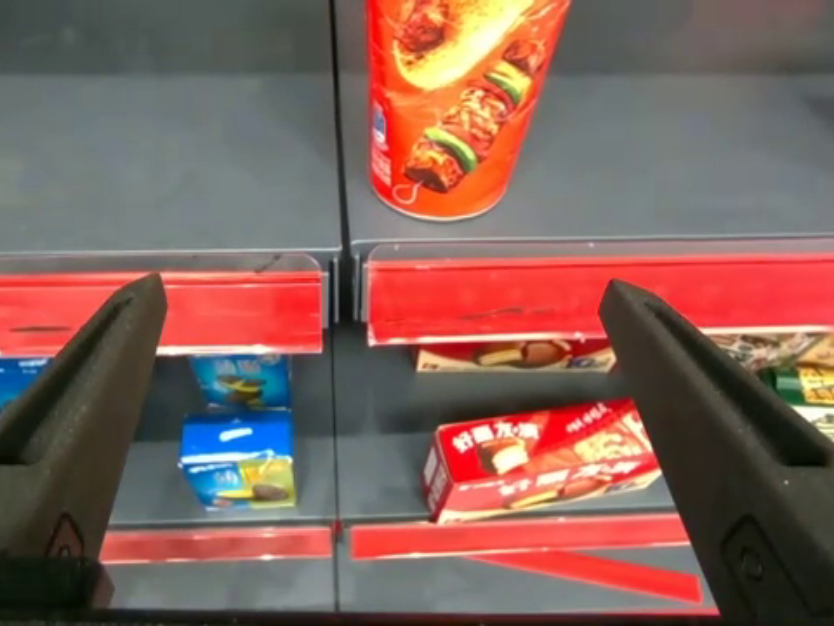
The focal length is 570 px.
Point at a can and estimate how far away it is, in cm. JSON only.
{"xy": [459, 51], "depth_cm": 18.9}
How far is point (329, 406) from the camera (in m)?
0.576
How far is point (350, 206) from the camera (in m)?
0.256
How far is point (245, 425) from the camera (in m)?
0.473
